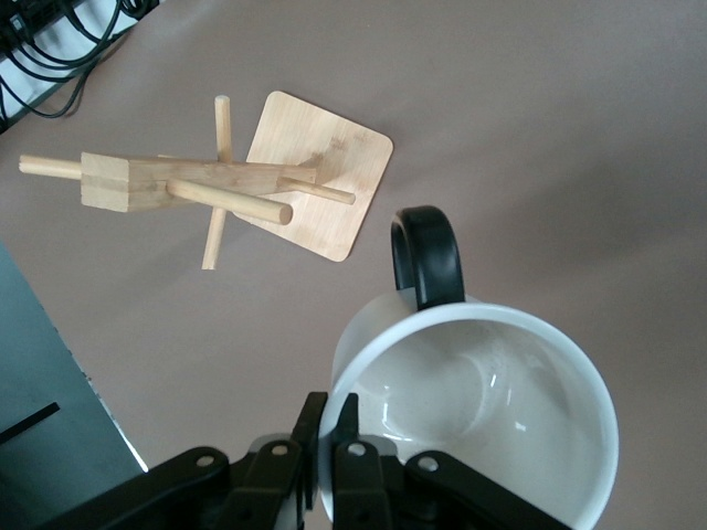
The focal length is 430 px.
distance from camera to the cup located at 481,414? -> Approx. 19.2 centimetres
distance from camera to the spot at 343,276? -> Approx. 54.7 centimetres
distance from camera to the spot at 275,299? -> Approx. 57.1 centimetres
